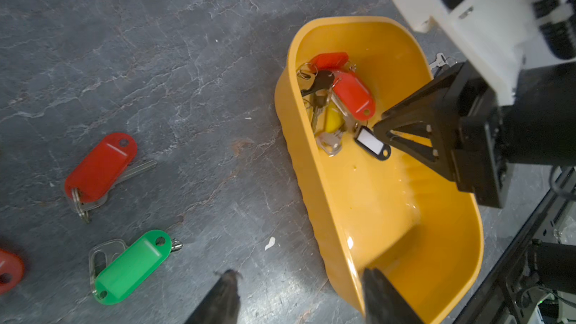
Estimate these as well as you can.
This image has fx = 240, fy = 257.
* **fingertip-to-green-tagged key lateral offset:** 10.6 cm left
* **forward distance from the fingertips along the gripper's axis to the green-tagged key:** 5.1 cm
